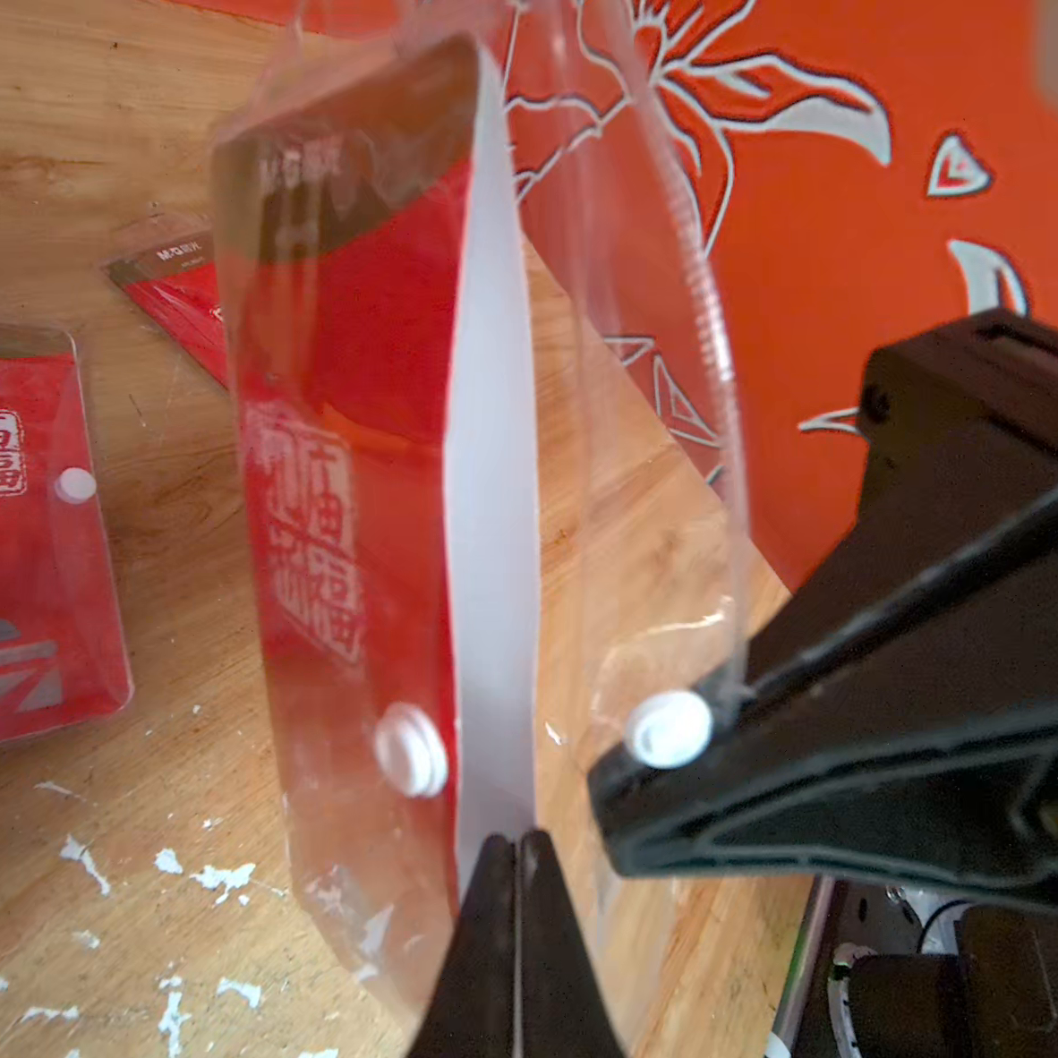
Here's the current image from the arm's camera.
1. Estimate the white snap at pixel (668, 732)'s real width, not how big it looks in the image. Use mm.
12 millimetres
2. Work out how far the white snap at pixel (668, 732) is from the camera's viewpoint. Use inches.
3 inches
